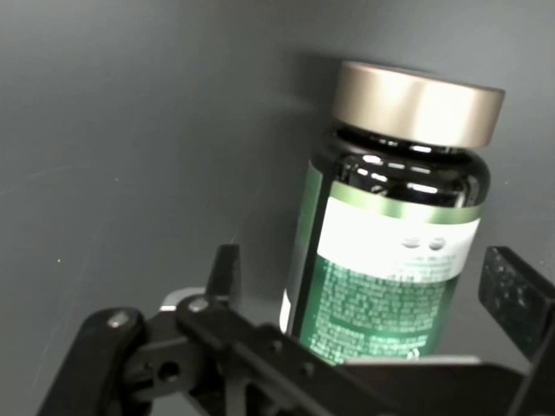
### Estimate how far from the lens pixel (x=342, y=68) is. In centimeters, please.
Looking through the camera, pixel (x=342, y=68) is about 15.7 cm away.

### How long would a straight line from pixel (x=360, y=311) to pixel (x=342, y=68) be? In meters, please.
Going straight from pixel (x=360, y=311) to pixel (x=342, y=68) covers 0.085 m.

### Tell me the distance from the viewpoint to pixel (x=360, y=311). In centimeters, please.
The estimated depth of pixel (x=360, y=311) from the camera is 15.5 cm.

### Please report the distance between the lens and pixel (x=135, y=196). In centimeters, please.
Pixel (x=135, y=196) sits 20.6 cm from the camera.

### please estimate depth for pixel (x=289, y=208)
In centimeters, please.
Pixel (x=289, y=208) is at a depth of 20.9 cm.

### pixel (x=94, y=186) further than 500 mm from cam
no

